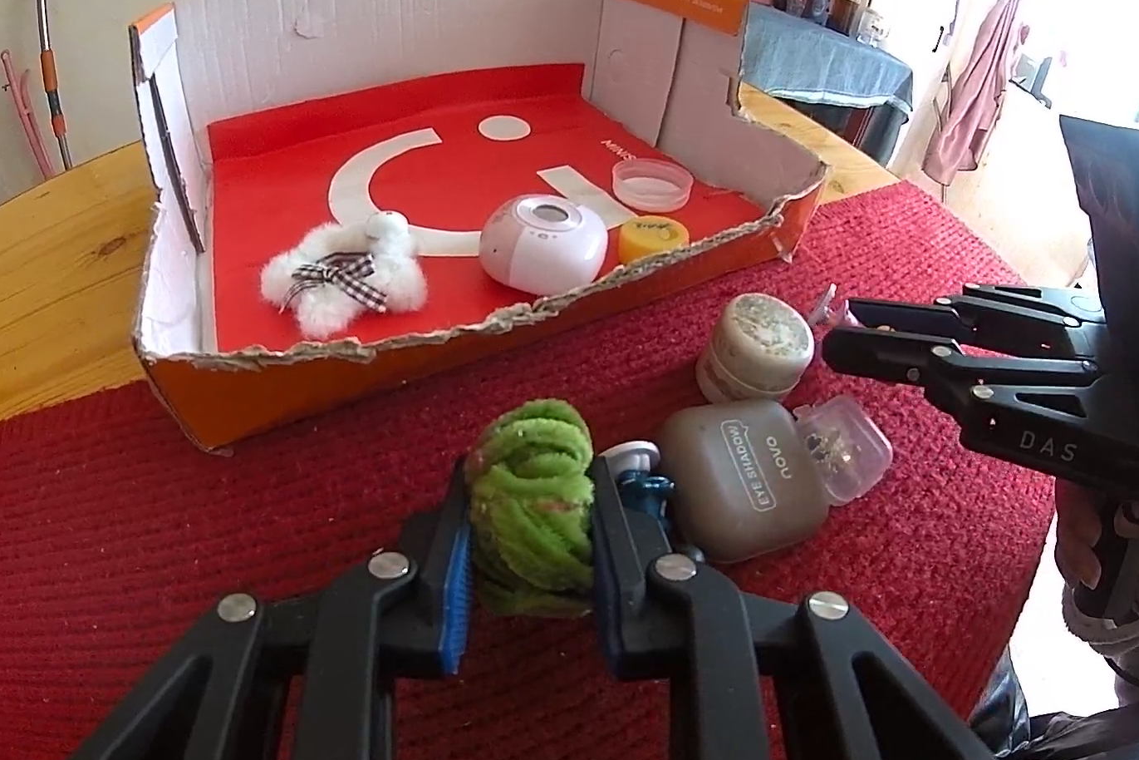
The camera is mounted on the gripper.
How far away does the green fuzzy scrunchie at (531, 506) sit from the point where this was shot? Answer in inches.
Approx. 3.6 inches
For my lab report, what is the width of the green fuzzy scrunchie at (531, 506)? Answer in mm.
Approx. 24 millimetres
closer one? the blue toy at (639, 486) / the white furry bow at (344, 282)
The blue toy
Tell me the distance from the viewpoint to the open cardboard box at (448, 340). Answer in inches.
Approx. 5.1 inches
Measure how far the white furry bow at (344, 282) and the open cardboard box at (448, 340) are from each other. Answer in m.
Approx. 0.053 metres
